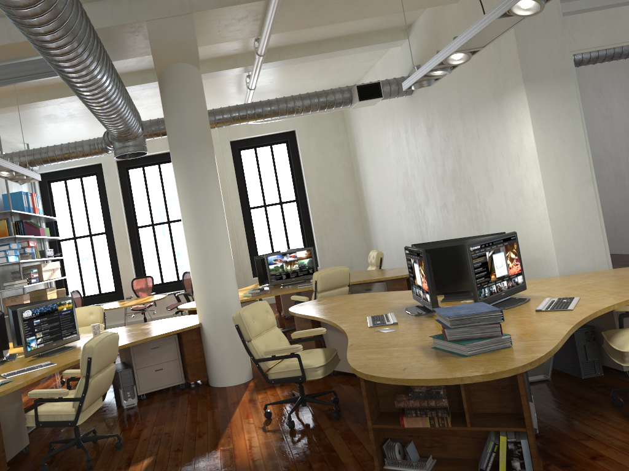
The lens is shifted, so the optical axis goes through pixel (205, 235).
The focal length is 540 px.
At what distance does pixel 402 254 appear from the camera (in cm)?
1053

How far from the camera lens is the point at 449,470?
3.15 metres

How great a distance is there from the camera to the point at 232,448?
4.29 metres

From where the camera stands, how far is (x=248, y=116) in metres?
8.73

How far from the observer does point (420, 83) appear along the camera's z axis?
554 cm

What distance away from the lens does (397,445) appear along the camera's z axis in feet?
10.9

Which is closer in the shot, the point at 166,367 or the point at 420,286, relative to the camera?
the point at 420,286

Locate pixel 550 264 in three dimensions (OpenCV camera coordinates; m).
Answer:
(3.78, 0.32, 5.97)

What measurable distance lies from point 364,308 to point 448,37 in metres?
4.31

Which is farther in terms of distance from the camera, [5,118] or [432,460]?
[5,118]

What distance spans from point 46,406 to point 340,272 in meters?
4.43

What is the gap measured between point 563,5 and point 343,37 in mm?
3551

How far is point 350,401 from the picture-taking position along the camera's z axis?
16.2 ft

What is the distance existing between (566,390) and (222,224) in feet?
11.7

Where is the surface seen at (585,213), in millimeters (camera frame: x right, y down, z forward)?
(4094, -242, 5869)

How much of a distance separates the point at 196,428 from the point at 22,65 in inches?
178

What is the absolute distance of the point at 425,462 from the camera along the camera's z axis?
317cm

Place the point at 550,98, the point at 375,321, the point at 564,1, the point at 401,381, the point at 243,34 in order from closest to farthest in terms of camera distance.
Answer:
the point at 401,381 < the point at 375,321 < the point at 550,98 < the point at 243,34 < the point at 564,1

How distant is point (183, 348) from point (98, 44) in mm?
3402

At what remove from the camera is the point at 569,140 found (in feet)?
19.3

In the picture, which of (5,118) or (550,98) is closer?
(550,98)

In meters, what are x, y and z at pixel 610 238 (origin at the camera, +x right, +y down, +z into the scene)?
(8.50, 0.06, 11.44)

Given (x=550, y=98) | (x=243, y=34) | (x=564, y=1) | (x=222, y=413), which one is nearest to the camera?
(x=222, y=413)
